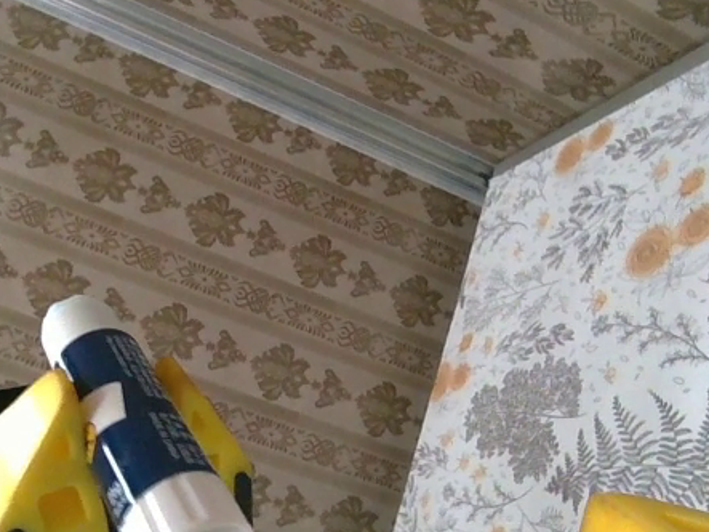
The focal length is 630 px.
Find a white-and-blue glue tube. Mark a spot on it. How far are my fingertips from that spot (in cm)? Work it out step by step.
Where the fingertips would meet: at (289, 531), depth ~ 9.3 cm
White-and-blue glue tube: at (183, 526), depth ~ 12.1 cm
Ahead = object depth - fingertip depth = 12.1 - 9.3 = 2.8 cm
Right of the fingertips ~ -2.0 cm
Down from the fingertips ~ 1.0 cm
Distance = sqrt(ahead**2 + right**2 + down**2) = sqrt(2.8**2 + (-2.0)**2 + 1.0**2) = 3.6 cm
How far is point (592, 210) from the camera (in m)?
0.54
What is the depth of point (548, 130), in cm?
70.1
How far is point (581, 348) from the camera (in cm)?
48.8
